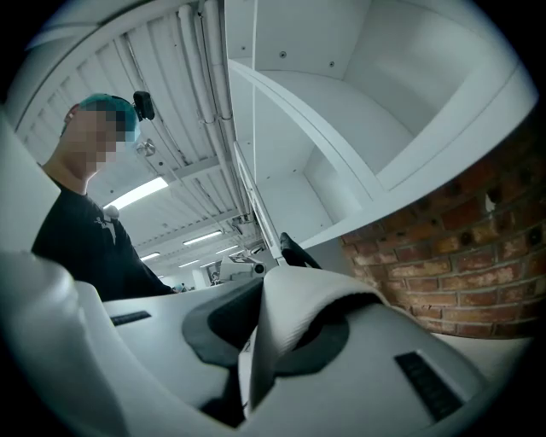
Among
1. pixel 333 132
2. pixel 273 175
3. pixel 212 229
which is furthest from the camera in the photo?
pixel 212 229

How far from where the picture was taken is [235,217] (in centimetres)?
353.5

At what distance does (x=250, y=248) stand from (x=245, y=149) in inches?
123.70

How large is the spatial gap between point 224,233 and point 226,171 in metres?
2.454

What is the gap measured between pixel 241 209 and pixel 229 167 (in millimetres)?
1317

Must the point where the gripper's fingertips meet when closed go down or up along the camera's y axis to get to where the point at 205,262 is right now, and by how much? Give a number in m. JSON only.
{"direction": "down", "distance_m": 1.406}

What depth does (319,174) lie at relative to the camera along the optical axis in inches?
19.29

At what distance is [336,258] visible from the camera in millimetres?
464

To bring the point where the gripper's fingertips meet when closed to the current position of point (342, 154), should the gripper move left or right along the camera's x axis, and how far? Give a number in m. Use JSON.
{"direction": "right", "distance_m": 0.071}

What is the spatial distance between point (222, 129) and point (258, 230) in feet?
9.758

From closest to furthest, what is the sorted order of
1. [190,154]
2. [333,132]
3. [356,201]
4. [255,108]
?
[333,132], [255,108], [356,201], [190,154]

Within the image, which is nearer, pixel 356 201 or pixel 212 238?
pixel 356 201

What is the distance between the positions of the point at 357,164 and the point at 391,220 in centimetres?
37.8

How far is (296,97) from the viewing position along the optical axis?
0.118 meters

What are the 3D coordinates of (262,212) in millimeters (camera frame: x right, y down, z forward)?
(-37, -14, 514)

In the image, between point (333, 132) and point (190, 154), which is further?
point (190, 154)

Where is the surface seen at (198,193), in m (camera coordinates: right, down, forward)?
(-1.473, -0.450, 2.383)

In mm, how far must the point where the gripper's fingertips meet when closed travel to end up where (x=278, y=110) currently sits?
356

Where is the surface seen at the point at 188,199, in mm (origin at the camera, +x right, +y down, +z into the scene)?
(-1724, -338, 2395)

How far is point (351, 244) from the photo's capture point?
529mm

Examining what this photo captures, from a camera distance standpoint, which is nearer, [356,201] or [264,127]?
[264,127]

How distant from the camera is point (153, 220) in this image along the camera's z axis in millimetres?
2414

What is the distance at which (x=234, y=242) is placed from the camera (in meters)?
3.883

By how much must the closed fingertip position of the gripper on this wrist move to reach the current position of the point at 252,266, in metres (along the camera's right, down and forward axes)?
(-0.028, 0.043, 0.125)

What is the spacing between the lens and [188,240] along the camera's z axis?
334.6 cm

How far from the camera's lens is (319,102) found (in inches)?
4.18

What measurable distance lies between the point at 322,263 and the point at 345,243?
205 mm
